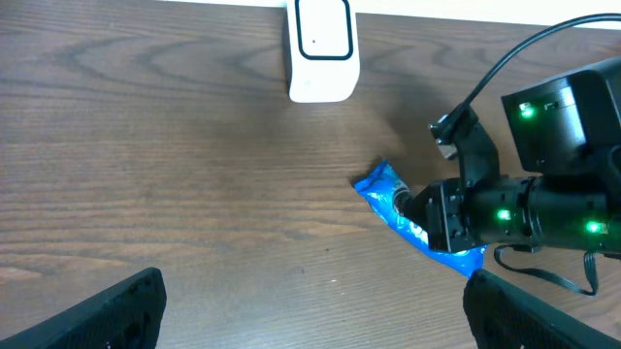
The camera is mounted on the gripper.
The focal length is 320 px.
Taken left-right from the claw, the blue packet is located 7.8 cm to the right.
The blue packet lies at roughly 39.2 cm from the camera.
